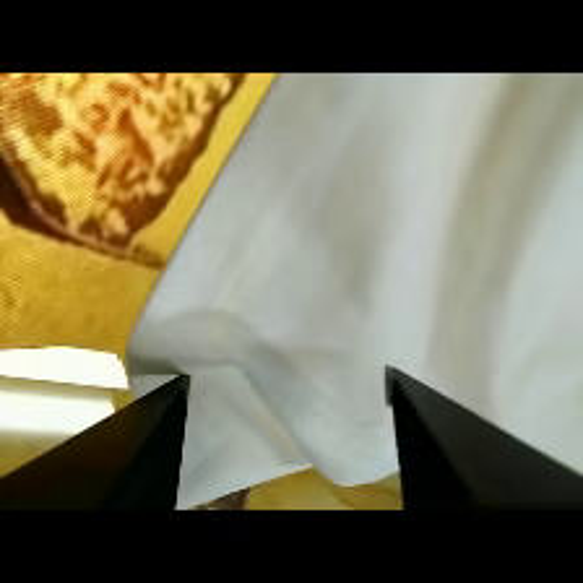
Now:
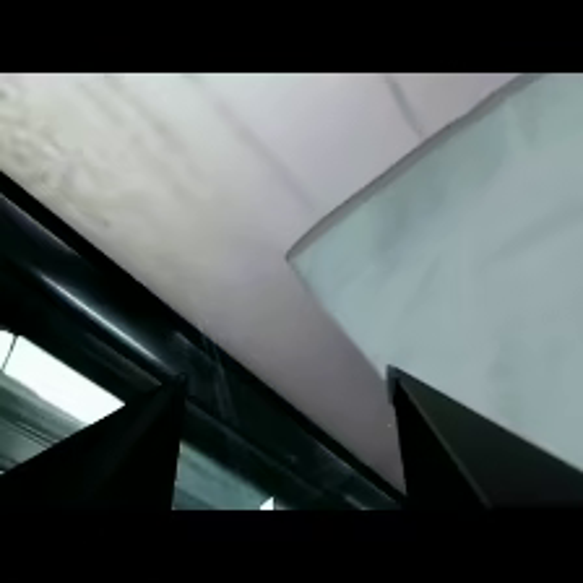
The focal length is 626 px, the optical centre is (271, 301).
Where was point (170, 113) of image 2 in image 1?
out of view
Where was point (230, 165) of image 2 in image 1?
out of view
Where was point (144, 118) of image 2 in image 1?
out of view
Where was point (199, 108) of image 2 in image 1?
out of view
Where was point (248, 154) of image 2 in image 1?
out of view
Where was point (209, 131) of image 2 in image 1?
out of view
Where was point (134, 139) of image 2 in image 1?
out of view
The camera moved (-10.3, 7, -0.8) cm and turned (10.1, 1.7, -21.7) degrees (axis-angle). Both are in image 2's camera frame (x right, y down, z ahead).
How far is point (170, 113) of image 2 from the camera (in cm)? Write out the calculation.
Same point in image 1: out of view, so can't triangulate
Depth ≈ 14.8 cm
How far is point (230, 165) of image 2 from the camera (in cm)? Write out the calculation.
Same point in image 1: out of view, so can't triangulate
Depth ≈ 15.9 cm
